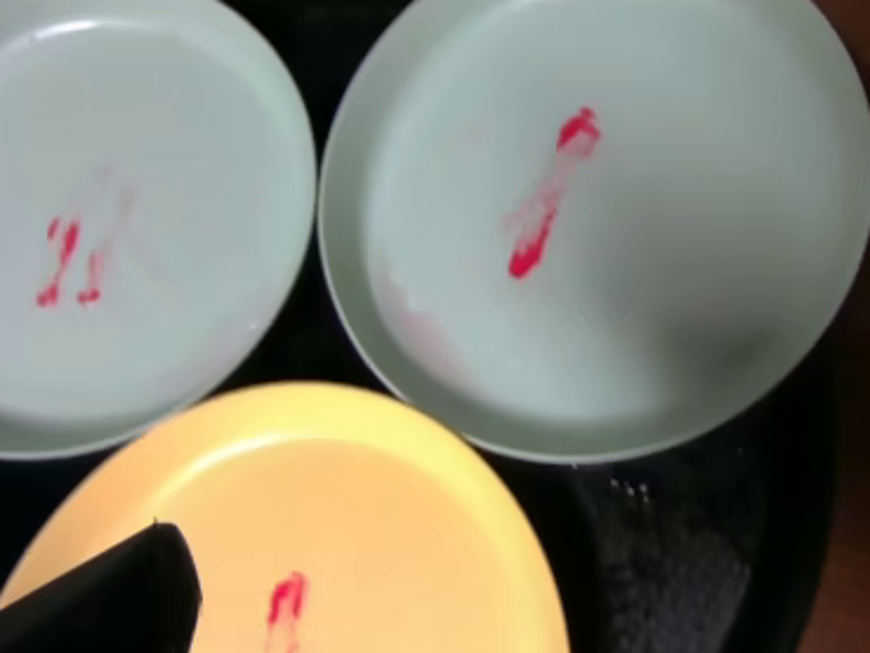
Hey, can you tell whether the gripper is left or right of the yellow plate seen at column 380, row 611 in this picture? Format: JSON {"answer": "right"}
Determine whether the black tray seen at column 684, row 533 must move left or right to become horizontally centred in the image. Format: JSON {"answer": "left"}
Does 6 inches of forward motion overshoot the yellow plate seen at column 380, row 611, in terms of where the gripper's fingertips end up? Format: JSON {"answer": true}
